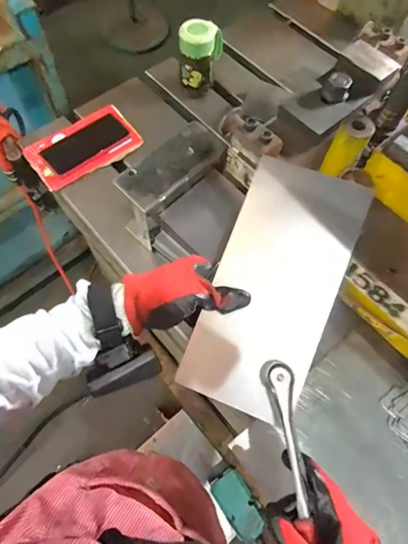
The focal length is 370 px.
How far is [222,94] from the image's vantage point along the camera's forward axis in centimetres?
79.9

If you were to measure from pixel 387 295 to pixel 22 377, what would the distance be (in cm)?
42.6

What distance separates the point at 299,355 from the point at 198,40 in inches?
24.05

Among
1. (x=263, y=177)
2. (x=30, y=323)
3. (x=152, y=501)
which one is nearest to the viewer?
(x=30, y=323)

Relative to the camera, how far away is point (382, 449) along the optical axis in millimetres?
508

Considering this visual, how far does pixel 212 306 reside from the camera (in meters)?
0.361

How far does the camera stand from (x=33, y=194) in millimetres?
772

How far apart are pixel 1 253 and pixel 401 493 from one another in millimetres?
1372

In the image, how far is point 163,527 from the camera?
421mm

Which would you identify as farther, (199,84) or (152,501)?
(199,84)

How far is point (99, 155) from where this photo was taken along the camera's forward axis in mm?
686

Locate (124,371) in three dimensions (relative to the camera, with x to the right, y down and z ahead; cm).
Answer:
(-7.5, 9.4, 34.9)

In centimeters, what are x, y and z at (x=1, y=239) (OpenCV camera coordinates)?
(-71.7, -11.5, 131.4)

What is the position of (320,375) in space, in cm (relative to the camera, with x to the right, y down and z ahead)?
(17.5, 15.5, 55.6)

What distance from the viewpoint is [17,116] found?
88.4cm

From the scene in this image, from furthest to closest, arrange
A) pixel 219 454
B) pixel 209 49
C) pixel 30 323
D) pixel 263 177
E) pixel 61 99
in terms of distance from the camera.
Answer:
1. pixel 219 454
2. pixel 61 99
3. pixel 209 49
4. pixel 263 177
5. pixel 30 323

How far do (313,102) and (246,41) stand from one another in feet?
1.270

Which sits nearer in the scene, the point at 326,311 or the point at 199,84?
the point at 326,311

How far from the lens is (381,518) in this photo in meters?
0.483

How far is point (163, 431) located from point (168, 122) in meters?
0.989

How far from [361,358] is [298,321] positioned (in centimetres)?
25.4

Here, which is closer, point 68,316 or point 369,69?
point 68,316

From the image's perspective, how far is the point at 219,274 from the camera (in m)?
0.385
